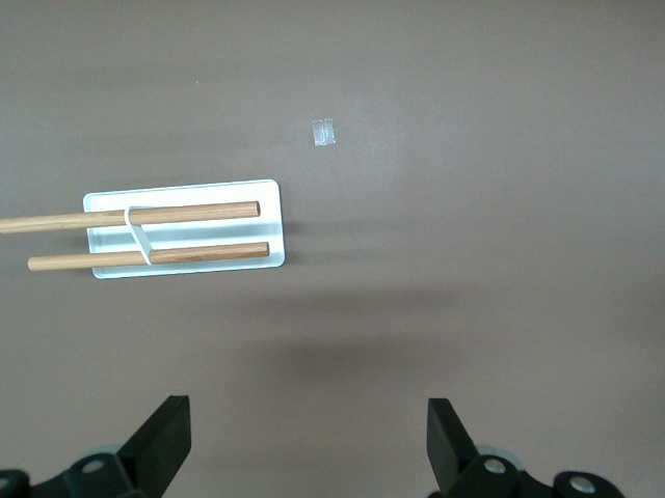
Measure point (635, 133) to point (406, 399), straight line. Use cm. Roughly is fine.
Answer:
42
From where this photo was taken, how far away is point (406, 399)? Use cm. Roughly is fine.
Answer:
51
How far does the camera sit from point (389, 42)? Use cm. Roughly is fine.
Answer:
47
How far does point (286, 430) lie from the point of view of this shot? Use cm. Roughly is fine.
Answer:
52
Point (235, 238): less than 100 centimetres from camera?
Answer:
Yes
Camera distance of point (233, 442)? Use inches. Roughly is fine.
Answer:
21
